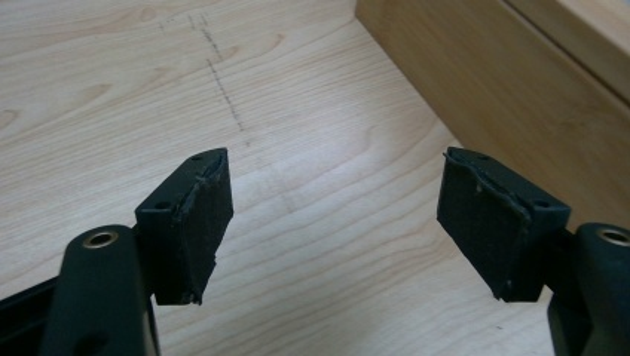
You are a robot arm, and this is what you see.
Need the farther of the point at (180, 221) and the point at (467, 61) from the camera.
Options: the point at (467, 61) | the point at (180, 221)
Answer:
the point at (467, 61)
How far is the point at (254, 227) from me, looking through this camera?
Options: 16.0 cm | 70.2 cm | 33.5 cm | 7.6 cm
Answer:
16.0 cm
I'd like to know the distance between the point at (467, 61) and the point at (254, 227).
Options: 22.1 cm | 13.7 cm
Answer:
13.7 cm
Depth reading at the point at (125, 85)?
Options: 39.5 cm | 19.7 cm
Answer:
19.7 cm
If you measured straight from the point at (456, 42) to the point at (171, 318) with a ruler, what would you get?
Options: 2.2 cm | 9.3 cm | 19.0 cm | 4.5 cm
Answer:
19.0 cm
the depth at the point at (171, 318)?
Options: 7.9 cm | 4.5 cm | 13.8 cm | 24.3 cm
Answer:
13.8 cm
